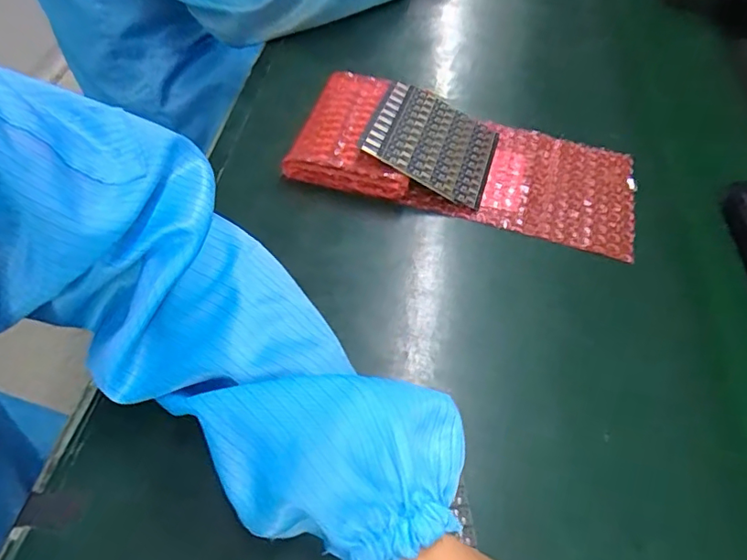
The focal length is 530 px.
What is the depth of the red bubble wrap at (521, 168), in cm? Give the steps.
Endpoints: (304, 121), (635, 203)
Actual size ~ 27.7 cm
Size in pixels = sqrt((635 - 304)**2 + (203 - 121)**2) = 341 px
Distance = focal length * actual size / size in pixels = 530 * 27.7 / 341 = 43.1 cm
